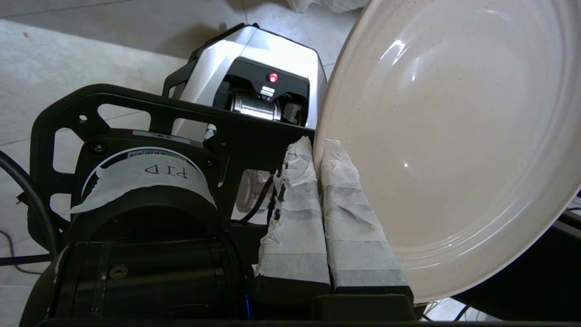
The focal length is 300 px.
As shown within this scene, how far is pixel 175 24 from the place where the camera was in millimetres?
973

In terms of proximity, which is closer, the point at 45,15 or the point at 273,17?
the point at 45,15

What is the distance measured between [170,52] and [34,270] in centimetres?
95.8

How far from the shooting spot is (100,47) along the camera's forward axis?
2.988ft

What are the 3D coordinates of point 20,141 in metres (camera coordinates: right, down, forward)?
(-0.856, -0.089, 0.917)

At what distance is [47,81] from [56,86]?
2.5cm

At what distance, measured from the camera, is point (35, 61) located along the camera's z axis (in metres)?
0.856

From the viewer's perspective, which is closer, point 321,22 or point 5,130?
point 5,130

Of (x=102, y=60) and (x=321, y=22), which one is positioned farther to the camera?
(x=321, y=22)

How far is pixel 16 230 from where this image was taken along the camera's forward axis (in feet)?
3.348

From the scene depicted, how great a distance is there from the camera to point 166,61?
1015 mm

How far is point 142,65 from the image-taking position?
99.1 centimetres

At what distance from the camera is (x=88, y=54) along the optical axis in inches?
35.61

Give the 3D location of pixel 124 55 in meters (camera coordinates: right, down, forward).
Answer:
(-0.548, -0.372, 0.954)

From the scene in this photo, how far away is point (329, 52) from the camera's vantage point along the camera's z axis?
1.222 metres

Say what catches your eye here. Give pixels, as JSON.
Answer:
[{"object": "plate", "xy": [445, 136]}]

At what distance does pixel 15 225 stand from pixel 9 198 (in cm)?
10.8

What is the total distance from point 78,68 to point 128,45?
16.7 centimetres
